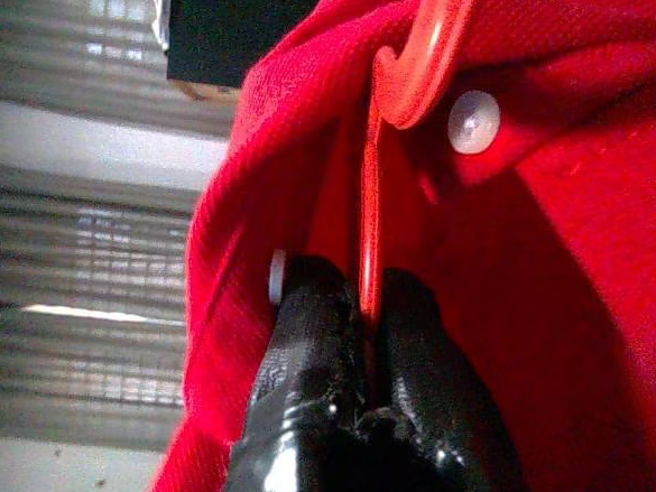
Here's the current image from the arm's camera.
Question: how far point (565, 175) from point (380, 79)
In cm, please. Round it.
Answer: 6 cm

Question: How far is point (380, 79) from me, looking through this camera, in cm? Round it.
Answer: 7 cm

Question: In this picture, how far from the camera is point (565, 175), in cm? Round it.
Answer: 11 cm

Question: Quick one: depth of point (565, 139), in cm? Round it.
Answer: 10 cm

Question: If you stretched a string from point (516, 144) straight to point (507, 45), how long would it be, in cm? Round it.
Answer: 3 cm

Question: Say which is nearer to the lens: point (507, 45) or point (516, 144).
Answer: point (507, 45)

Question: I want to know how far point (565, 139) is from point (224, 367). In cm, please. Round it.
Answer: 9 cm

